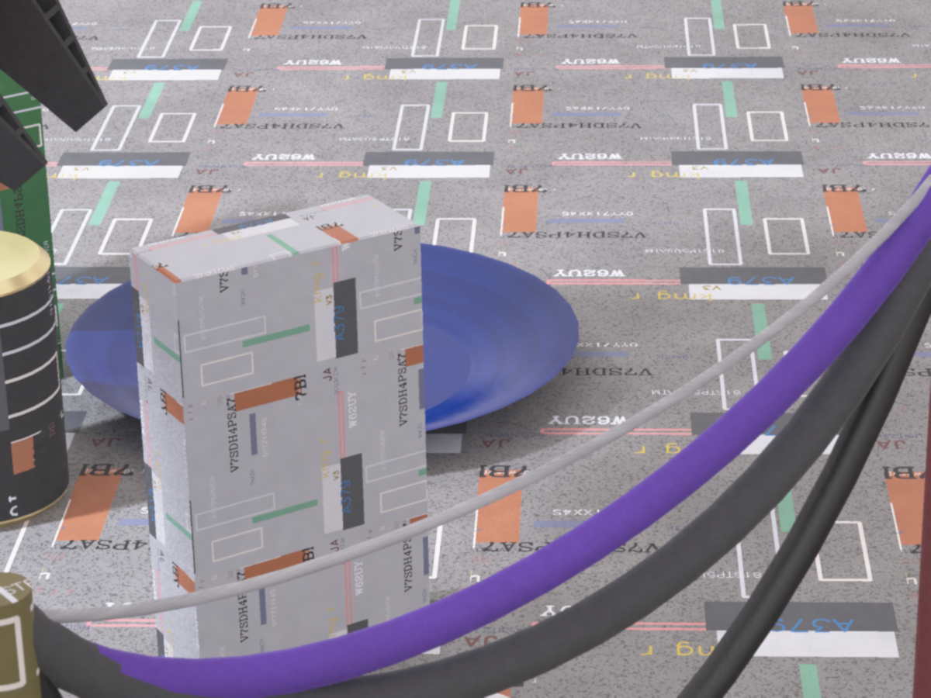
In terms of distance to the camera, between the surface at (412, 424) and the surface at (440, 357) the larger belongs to the surface at (440, 357).
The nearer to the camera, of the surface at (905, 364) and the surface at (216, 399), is the surface at (905, 364).
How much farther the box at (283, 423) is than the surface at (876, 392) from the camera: 266 mm.
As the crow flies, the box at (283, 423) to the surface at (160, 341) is 55 mm.
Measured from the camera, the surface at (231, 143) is 1581 mm away.
